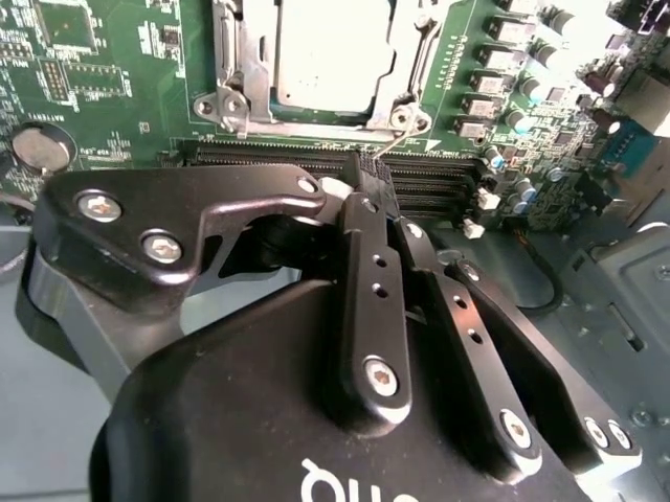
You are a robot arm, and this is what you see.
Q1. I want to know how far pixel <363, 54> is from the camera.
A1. Depth: 15.8 centimeters.

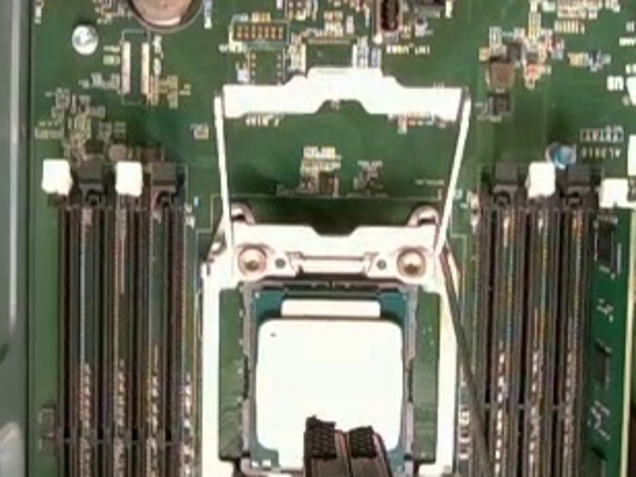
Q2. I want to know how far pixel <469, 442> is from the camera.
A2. Depth: 25.4 centimeters.

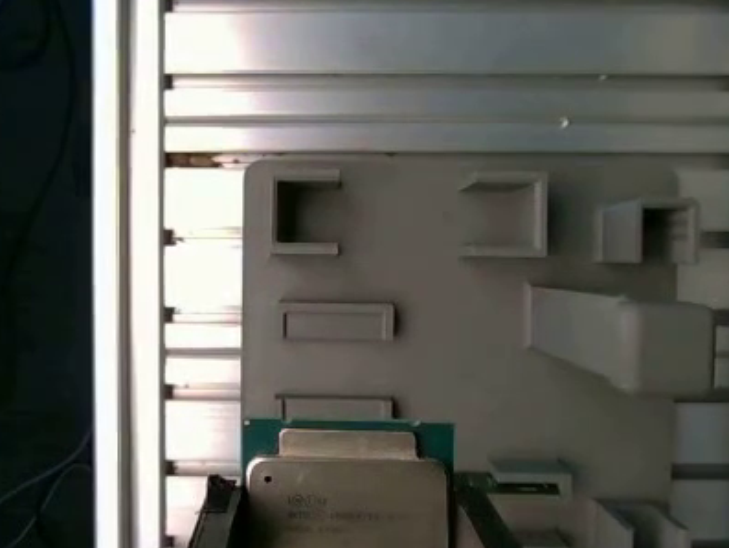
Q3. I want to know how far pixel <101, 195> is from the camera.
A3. Depth: 36.4 centimeters.

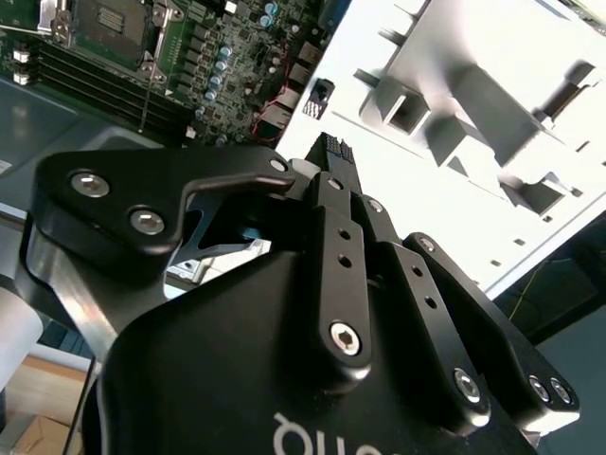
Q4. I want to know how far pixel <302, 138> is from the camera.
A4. Depth: 19.5 centimeters.

